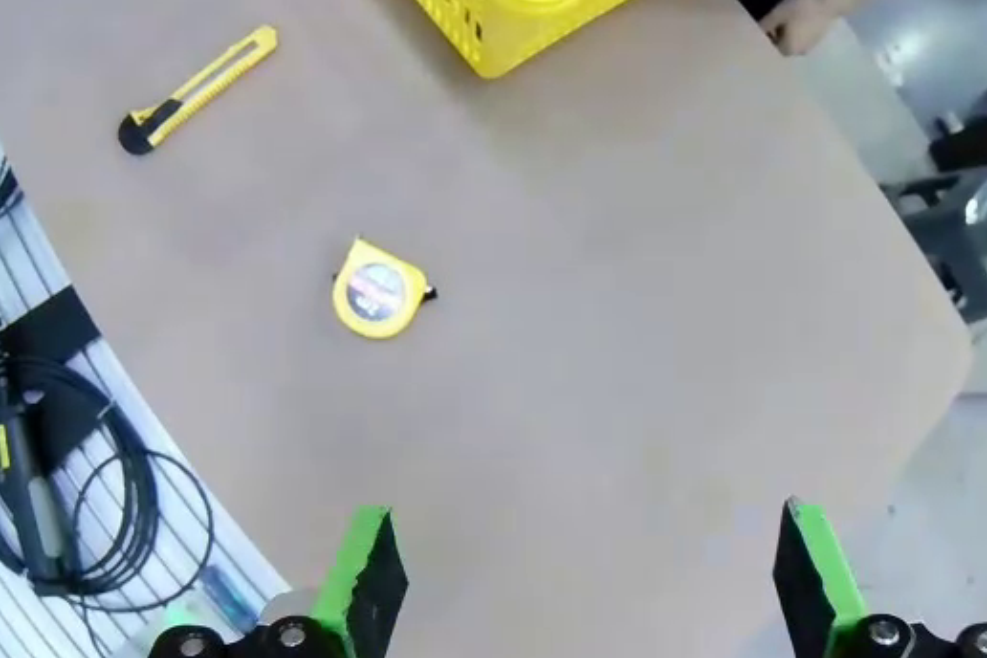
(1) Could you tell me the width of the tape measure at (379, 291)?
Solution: ~2.3 in
